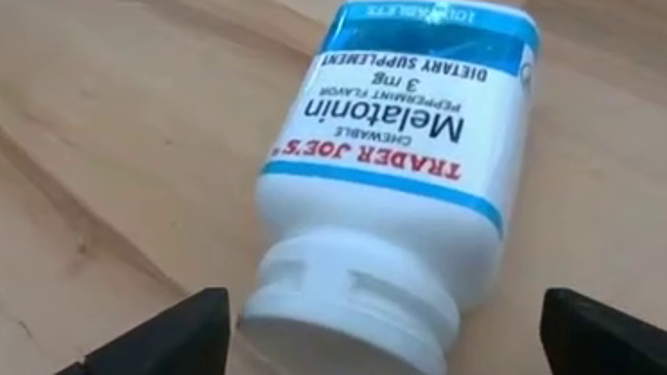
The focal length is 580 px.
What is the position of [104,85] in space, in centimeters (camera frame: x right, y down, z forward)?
(-7.8, -3.5, 19.9)

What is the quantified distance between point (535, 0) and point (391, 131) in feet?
0.320

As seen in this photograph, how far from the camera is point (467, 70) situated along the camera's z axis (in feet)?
0.392

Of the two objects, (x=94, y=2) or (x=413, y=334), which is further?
(x=94, y=2)

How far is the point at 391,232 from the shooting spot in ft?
0.338

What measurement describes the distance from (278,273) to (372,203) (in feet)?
0.069

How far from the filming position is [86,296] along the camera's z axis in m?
0.153

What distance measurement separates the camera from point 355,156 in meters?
0.111

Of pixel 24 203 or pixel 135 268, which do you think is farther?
pixel 24 203

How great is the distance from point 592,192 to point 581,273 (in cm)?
2.2

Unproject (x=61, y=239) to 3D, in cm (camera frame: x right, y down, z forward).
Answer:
(-7.7, 1.5, 16.5)

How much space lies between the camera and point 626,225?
0.134 m

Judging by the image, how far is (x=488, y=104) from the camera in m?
0.116

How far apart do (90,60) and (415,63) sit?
13.6 centimetres

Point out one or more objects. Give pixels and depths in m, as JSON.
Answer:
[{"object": "blue label", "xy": [400, 137], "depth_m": 0.112}]

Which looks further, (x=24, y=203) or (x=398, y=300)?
(x=24, y=203)

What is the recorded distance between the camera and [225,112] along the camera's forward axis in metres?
0.181

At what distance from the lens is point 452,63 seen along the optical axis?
12.1 cm
